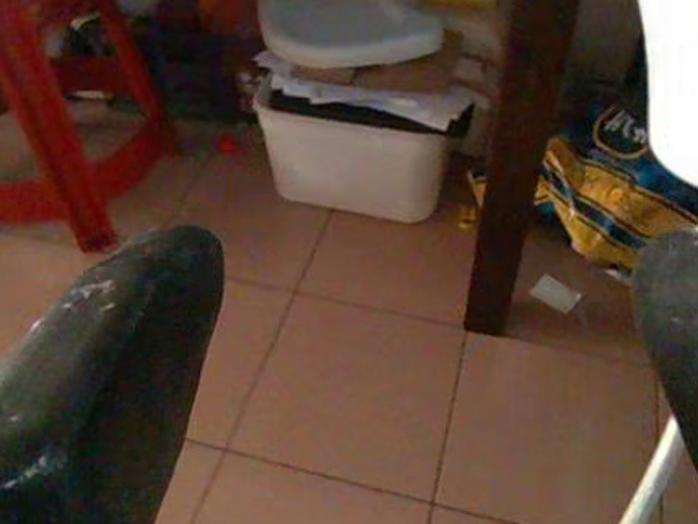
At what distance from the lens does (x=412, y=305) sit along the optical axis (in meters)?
1.016

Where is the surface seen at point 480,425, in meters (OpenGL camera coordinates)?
(0.175, -0.216, -0.886)

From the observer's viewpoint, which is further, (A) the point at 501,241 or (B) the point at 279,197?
(B) the point at 279,197

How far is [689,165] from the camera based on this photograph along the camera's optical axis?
0.206 metres

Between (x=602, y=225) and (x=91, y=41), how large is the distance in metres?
0.941

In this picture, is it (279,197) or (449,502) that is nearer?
(449,502)

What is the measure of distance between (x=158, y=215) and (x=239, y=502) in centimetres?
53.6

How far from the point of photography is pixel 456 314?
1.001 metres

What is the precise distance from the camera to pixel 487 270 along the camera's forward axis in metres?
0.885

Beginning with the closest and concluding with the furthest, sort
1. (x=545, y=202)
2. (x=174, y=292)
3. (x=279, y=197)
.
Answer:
1. (x=174, y=292)
2. (x=545, y=202)
3. (x=279, y=197)

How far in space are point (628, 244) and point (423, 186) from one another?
33.7 cm

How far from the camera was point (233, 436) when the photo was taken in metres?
0.897

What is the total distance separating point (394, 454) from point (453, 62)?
0.585 meters

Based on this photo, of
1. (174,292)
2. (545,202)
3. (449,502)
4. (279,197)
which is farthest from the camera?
(279,197)

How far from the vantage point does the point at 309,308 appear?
1.020 m

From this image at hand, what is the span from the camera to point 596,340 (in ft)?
3.145

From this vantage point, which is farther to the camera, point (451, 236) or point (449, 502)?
point (451, 236)

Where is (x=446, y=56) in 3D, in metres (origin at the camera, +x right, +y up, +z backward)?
(0.153, 0.324, -1.024)

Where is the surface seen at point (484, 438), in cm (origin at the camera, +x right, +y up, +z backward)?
(17.7, -23.0, -87.4)

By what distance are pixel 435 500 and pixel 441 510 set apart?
14 mm

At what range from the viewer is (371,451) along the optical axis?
87.5cm

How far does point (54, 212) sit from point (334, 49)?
0.504m

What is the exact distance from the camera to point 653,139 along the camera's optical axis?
9.01 inches
